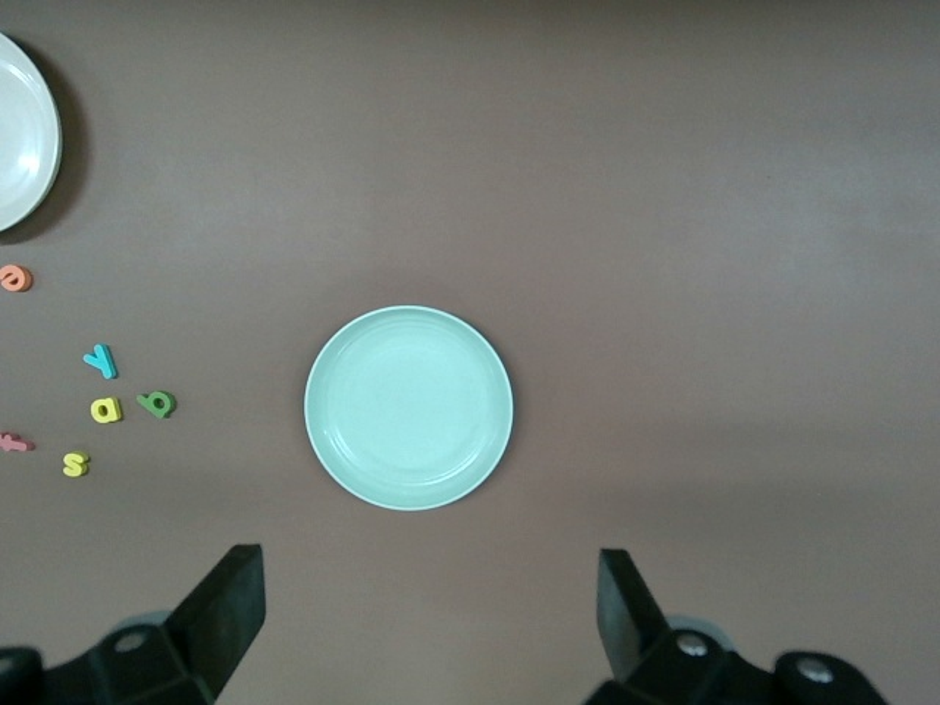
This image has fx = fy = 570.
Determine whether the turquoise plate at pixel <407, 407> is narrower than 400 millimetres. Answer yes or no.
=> Yes.
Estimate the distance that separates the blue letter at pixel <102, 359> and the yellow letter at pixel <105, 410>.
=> About 54 millimetres apart.
